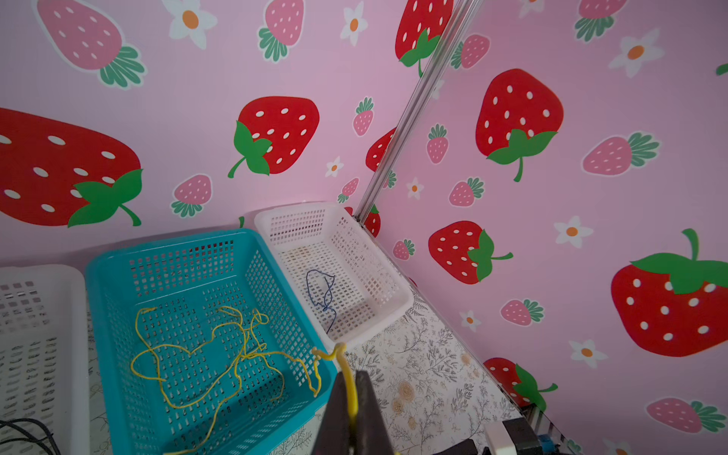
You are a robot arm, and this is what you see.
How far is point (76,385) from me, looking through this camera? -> It's about 0.282 m away.
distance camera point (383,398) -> Estimated at 0.523 m.
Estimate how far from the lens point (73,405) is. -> Somewhere near 0.273 m.
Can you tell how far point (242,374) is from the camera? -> Estimated at 0.448 m.
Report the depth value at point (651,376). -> Estimated at 0.499 m.
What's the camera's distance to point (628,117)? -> 0.450 m or so.
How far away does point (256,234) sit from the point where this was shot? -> Depth: 0.535 m.
